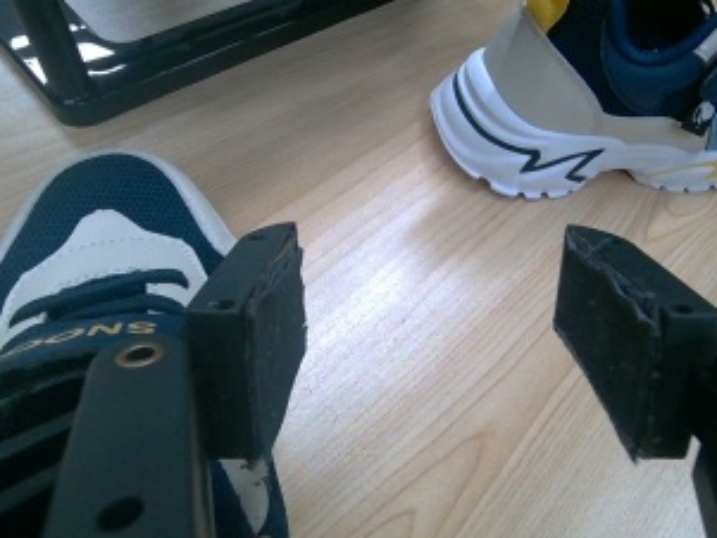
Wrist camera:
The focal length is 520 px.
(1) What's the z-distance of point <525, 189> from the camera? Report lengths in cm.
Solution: roughly 25.5 centimetres
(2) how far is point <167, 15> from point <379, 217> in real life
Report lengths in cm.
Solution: roughly 17.4 centimetres
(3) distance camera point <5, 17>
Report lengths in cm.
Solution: roughly 26.2 centimetres
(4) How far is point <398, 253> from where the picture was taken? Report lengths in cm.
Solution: roughly 23.4 centimetres
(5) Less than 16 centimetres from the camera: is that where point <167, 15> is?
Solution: no
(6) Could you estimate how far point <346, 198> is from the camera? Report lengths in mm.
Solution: roughly 246 millimetres
